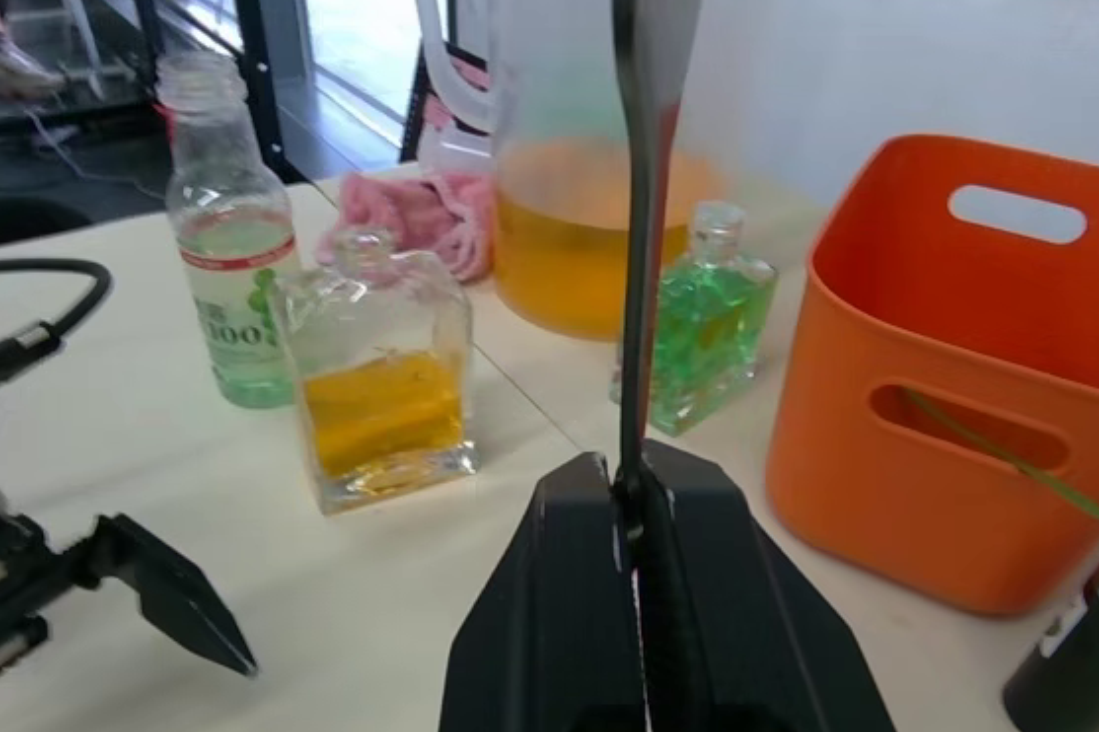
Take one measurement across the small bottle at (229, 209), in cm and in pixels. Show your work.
Actual size ~ 19.8 cm
Opposite edges: (185, 53), (284, 402)
Size in pixels = sqrt((284 - 185)**2 + (402 - 53)**2) = 363 px
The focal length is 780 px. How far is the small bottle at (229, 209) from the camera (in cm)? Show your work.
Depth = focal length * actual size / size in pixels = 780 * 19.8 / 363 = 42.5 cm
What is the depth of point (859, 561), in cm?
40.3
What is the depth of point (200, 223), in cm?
41.0
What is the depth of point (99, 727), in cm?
31.6
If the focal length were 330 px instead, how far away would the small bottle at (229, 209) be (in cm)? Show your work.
Depth = focal length * actual size / size in pixels = 330 * 19.8 / 363 = 18.0 cm
